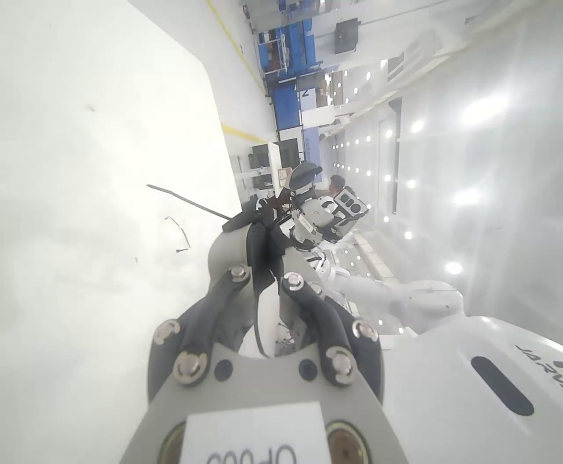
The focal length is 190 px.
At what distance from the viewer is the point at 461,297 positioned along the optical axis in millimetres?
451

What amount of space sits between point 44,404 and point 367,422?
28.7 centimetres

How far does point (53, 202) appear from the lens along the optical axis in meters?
0.21

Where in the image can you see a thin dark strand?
[186, 240]

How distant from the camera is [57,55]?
22.8 centimetres

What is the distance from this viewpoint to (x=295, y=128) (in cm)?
535.2

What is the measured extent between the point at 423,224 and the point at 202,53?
533.5 centimetres

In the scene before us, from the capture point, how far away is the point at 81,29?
0.26 metres

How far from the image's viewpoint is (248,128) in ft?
11.06

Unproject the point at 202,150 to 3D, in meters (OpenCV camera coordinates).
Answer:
(-0.188, -0.219, 0.541)

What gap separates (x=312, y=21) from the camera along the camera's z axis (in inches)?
168.99

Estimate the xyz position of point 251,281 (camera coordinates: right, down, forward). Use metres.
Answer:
(-0.009, 0.024, 0.093)

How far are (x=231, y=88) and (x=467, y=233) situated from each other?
4929 mm

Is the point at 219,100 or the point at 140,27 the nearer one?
the point at 140,27

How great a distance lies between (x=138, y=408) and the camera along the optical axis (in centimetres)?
26.8

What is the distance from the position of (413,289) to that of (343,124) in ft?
22.92

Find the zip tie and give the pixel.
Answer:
[190, 202]

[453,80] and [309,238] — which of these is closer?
[309,238]

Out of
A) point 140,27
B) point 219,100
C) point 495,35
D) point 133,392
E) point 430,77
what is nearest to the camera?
point 133,392
